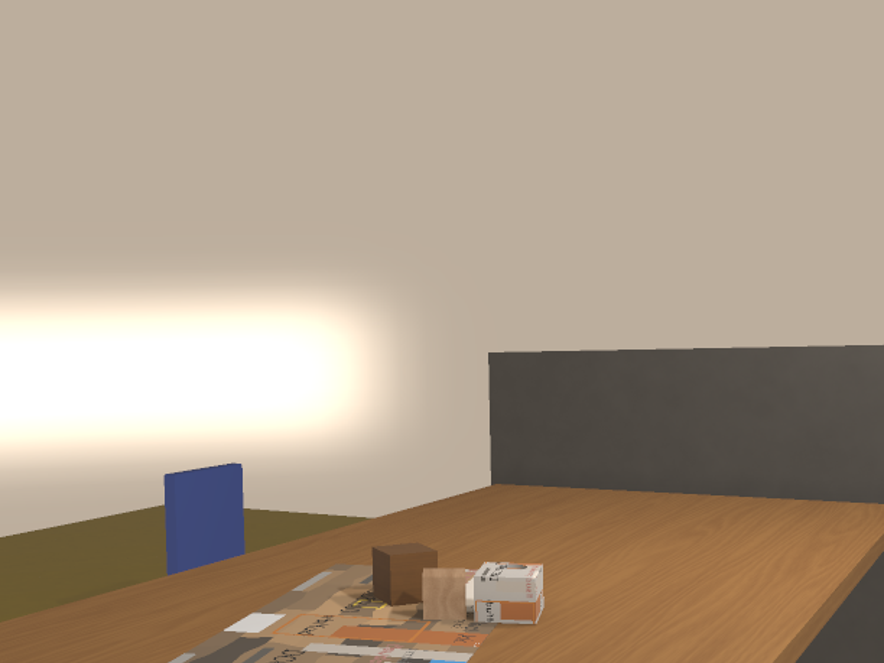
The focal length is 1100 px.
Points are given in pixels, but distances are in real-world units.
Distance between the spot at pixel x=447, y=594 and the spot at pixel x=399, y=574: 8.2 cm
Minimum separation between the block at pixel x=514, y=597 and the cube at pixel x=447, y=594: 0.9 cm
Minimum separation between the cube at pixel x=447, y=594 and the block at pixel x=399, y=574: 2.8 cm
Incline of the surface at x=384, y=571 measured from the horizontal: 90 deg
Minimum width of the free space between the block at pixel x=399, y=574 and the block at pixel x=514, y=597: 5.5 cm
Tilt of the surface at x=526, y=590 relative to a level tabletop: 90 deg
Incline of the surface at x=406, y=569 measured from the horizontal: 90 deg
